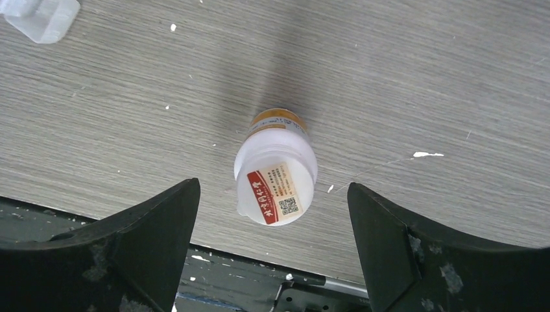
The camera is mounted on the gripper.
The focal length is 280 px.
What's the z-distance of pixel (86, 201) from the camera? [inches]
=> Pixel (86, 201) sits about 10.4 in away.
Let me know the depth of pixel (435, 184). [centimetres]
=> Around 25.5 cm.
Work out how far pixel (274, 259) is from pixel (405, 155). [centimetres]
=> It comes to 16.2 cm.
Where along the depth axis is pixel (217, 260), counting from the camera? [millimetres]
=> About 285 mm.
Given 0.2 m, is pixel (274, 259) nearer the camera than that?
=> No.
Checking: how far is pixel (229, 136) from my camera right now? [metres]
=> 0.242 m from the camera.
